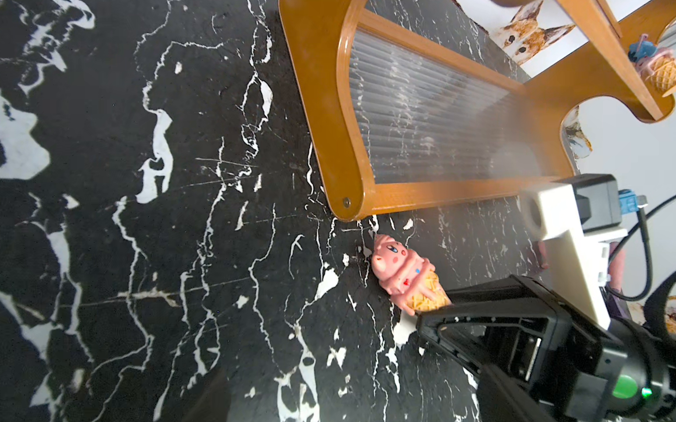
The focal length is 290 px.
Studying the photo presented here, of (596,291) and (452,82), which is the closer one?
(596,291)

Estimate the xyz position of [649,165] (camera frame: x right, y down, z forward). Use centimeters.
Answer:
(68.0, -9.3, 59.8)

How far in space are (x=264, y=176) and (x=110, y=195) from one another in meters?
0.077

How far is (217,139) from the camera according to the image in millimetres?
181

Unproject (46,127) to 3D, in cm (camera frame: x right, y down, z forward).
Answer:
(-12.8, -3.5, 13.8)

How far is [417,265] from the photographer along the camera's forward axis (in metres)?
0.194

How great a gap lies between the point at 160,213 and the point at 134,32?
0.330 ft

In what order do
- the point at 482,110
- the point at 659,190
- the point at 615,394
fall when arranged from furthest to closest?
1. the point at 659,190
2. the point at 482,110
3. the point at 615,394

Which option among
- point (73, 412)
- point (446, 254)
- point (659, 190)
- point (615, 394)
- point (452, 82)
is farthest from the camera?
point (659, 190)

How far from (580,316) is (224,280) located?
8.15 inches

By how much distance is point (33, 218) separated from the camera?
126 millimetres

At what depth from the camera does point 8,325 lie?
0.114 meters

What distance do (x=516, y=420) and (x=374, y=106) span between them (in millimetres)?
246

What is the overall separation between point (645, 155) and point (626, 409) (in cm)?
71.0

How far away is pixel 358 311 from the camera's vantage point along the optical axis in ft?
0.652

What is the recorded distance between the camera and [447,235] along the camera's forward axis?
0.284m

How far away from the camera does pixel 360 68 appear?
27.7cm

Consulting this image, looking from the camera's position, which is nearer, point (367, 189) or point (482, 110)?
point (367, 189)

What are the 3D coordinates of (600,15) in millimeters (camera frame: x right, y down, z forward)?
(126, -88, 134)

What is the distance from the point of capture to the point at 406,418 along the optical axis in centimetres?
19.3

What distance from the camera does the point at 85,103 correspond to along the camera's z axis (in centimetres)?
14.9

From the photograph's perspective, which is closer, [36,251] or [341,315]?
[36,251]

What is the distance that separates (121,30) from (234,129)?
73 mm
